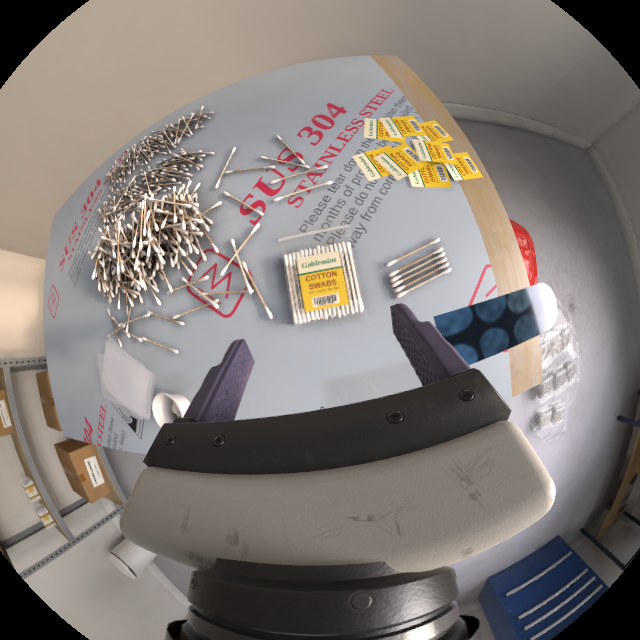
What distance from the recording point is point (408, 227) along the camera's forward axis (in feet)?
0.779

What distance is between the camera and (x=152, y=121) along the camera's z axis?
518 mm

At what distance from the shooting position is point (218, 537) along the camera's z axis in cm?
3.2

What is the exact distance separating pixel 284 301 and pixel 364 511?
8.90 inches

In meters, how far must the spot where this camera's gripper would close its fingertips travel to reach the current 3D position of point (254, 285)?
0.129

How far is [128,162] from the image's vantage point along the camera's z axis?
29.0cm

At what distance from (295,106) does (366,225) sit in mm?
241

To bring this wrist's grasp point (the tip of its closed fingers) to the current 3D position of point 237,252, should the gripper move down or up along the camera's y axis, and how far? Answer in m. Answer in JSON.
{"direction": "up", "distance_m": 0.086}

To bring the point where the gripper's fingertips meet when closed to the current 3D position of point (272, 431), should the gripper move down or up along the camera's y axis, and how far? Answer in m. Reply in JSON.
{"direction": "down", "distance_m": 0.021}

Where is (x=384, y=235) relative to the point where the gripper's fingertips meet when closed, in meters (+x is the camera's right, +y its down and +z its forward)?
(0.071, -0.102, 0.088)

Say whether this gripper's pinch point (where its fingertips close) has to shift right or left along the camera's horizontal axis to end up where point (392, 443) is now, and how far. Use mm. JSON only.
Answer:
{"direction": "right", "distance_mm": 18}

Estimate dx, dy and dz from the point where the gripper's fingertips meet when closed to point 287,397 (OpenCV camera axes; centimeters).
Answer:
(-3.4, 7.3, 9.2)

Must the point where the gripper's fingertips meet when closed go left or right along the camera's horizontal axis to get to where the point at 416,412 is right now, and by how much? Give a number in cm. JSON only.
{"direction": "right", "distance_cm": 2.6}

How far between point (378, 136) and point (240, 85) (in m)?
0.305

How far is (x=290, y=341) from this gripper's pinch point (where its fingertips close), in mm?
100

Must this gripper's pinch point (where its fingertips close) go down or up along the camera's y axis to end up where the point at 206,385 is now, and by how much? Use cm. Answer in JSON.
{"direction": "down", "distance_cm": 2.4}

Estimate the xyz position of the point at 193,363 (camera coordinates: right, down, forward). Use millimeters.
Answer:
(-154, 53, 258)

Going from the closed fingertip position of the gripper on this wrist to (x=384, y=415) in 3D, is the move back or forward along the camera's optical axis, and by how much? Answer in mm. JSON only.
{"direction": "back", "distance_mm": 96}

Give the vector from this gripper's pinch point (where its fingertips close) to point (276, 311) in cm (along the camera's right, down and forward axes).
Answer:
(-4.5, -1.9, 9.7)

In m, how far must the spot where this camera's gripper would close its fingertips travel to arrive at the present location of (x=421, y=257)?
0.159
